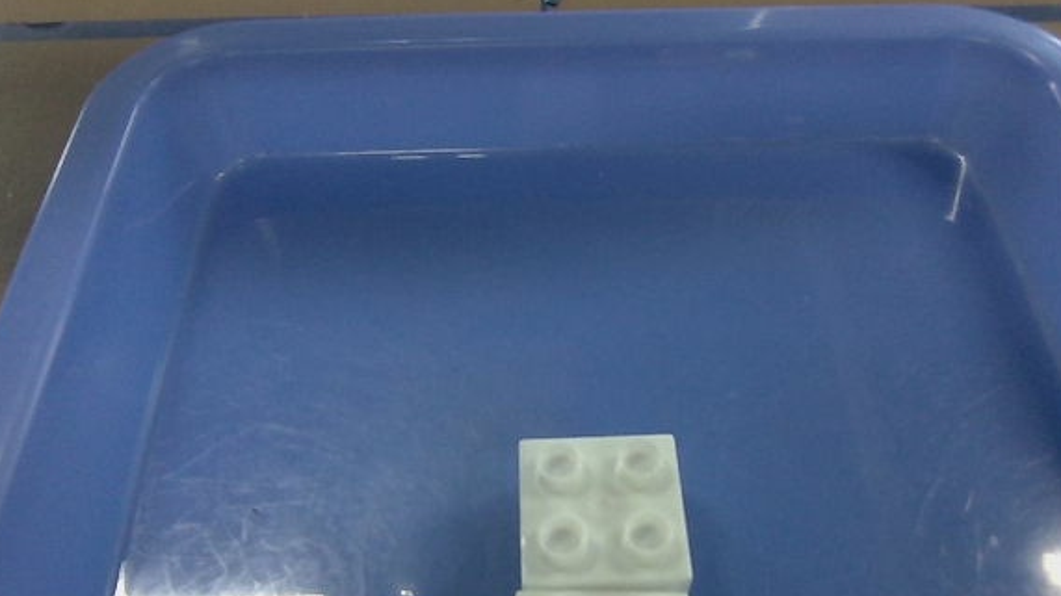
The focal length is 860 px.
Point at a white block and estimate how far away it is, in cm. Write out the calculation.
Pixel: (602, 526)
Edge pixels: (521, 512), (682, 512)
Apparent size = 682 - 521 = 161 px
True size ≈ 3.1 cm
Distance = focal length · true size / apparent size = 860 · 3.1 / 161 = 16.6 cm
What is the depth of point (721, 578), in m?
0.182
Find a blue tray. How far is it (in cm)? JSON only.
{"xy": [339, 257], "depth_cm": 23.2}
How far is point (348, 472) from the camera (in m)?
0.196
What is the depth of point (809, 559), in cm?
18.4
